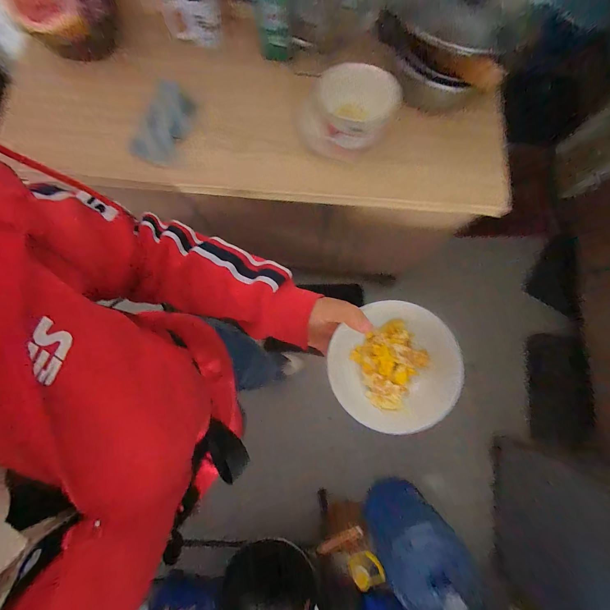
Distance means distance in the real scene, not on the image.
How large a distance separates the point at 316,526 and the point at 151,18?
1.71 metres

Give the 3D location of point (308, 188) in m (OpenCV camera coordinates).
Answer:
(0.008, -0.273, 0.646)

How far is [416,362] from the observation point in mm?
296

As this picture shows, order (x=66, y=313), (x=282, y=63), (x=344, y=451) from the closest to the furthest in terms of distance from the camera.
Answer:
(x=66, y=313) < (x=282, y=63) < (x=344, y=451)

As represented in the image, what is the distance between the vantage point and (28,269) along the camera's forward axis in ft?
0.47

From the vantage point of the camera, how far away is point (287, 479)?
1.27m

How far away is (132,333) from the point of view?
206mm

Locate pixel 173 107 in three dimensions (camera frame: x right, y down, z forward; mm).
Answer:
(-329, -494, 689)

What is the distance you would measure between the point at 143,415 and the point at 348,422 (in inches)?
52.47

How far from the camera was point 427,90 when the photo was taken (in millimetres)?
670

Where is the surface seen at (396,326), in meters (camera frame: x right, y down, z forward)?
(0.101, 0.024, 0.304)

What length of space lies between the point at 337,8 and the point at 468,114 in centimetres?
38.2

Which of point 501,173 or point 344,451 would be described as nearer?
point 501,173

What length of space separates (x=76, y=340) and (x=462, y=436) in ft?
5.24

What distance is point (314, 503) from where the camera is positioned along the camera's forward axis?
118.8cm

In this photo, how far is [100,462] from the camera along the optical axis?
171mm

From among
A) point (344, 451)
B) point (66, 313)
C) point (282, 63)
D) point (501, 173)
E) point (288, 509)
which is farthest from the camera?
point (344, 451)

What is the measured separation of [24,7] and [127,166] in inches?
16.91

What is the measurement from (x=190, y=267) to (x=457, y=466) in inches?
59.21

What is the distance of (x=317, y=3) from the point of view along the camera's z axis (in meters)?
0.61

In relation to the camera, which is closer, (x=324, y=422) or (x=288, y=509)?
(x=288, y=509)

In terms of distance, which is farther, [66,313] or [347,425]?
[347,425]

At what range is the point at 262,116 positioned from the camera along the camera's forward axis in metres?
0.68
